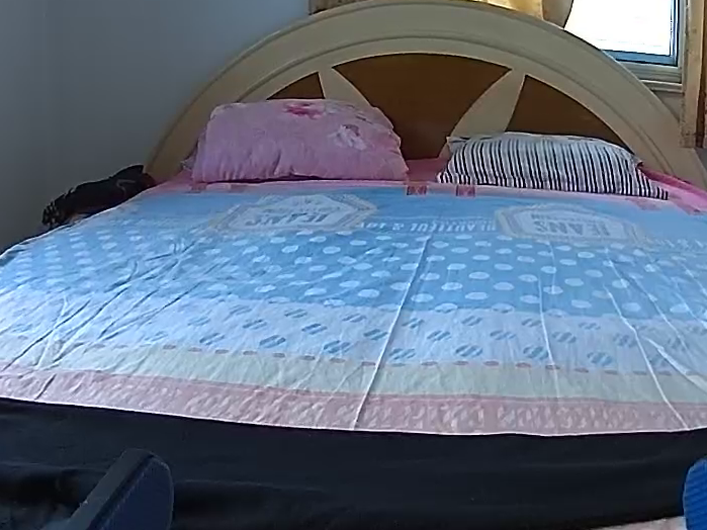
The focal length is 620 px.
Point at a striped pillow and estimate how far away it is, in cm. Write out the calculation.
Pixel: (550, 162)
Opposite edges: (451, 155), (640, 169)
Size in the image = sqrt((640 - 451)^2 + (169 - 155)^2) = 190 px
True size ≈ 54.1 cm
Depth = focal length * true size / size in the image = 620 * 54.1 / 190 = 176.5 cm
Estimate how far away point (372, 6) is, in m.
1.891
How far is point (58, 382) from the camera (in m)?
0.582
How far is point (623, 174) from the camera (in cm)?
164.4
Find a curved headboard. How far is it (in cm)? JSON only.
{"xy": [444, 66], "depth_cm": 193.9}
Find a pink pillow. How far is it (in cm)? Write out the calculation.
Pixel: (264, 139)
Opposite edges: (199, 141), (399, 138)
Size in the image = sqrt((399 - 199)^2 + (141 - 138)^2) = 200 px
True size ≈ 57.0 cm
Depth = focal length * true size / size in the image = 620 * 57.0 / 200 = 176.7 cm
